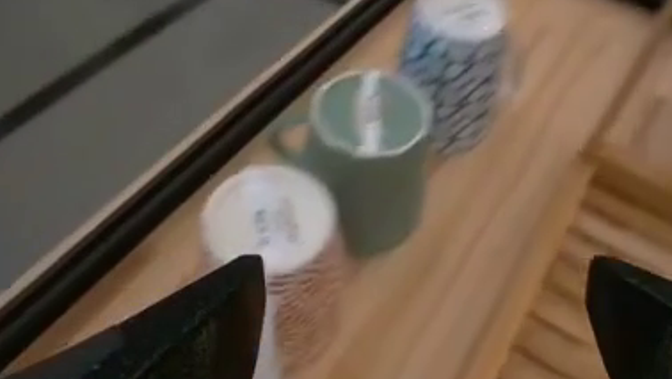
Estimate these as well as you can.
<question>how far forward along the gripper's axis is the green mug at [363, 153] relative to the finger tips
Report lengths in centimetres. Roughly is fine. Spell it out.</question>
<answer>twenty-two centimetres</answer>
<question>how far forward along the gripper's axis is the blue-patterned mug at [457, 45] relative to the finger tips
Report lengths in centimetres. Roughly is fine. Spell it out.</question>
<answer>thirty centimetres</answer>
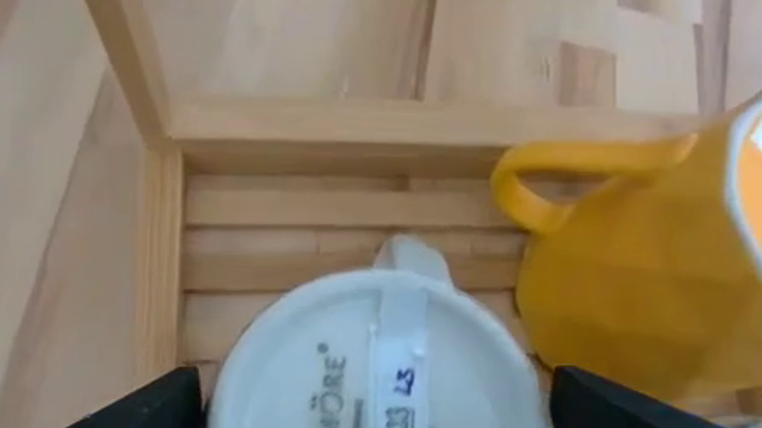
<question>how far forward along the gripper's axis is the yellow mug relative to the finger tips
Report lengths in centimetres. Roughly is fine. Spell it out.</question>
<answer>four centimetres</answer>
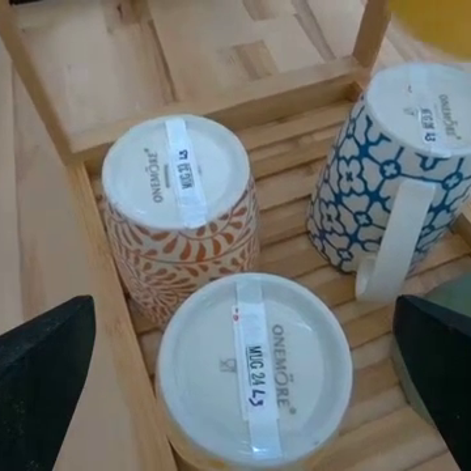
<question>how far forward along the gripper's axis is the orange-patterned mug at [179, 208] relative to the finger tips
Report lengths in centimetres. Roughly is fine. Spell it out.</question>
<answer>seven centimetres</answer>
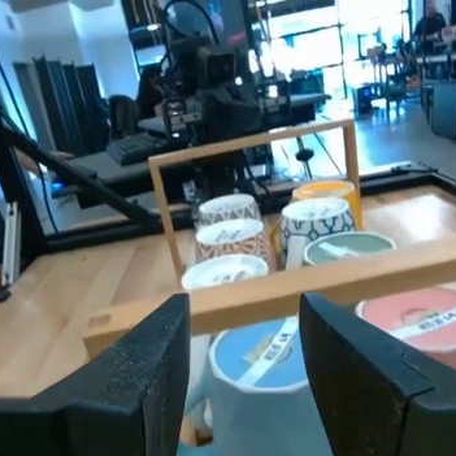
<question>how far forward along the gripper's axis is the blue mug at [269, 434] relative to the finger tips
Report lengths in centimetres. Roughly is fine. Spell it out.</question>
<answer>six centimetres</answer>
